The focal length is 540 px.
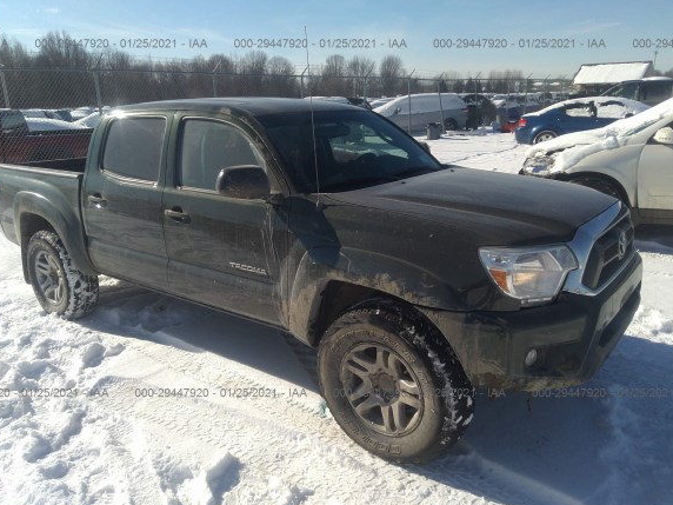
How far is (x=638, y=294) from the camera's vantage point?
10.7 ft

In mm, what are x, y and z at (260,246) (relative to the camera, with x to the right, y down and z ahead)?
(-444, -35, 3171)

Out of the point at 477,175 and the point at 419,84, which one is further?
the point at 419,84

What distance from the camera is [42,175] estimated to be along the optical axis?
466 cm

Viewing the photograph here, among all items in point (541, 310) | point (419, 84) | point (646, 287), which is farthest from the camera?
point (419, 84)

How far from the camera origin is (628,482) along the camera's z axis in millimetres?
2618

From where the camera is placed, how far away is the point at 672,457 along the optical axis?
2764mm

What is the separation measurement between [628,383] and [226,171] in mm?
2749

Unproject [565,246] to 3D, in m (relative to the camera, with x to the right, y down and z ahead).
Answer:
(1.06, -0.03, 2.55)

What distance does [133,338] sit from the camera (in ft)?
14.1

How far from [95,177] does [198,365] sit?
170 cm

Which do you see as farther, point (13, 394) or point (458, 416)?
point (13, 394)

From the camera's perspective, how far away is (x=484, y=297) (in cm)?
245

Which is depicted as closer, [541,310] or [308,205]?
[541,310]

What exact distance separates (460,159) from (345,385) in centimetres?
1221

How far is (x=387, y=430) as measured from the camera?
2806 mm

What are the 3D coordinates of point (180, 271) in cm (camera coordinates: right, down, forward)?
(-106, 13, 367)

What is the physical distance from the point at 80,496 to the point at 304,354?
177 cm

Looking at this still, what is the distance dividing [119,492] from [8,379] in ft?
5.23

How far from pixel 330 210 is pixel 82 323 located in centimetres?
287

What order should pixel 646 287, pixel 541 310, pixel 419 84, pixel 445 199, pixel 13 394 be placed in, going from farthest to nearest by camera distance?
1. pixel 419 84
2. pixel 646 287
3. pixel 13 394
4. pixel 445 199
5. pixel 541 310

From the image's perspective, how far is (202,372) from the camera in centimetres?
376

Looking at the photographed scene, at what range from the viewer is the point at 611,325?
2800 mm
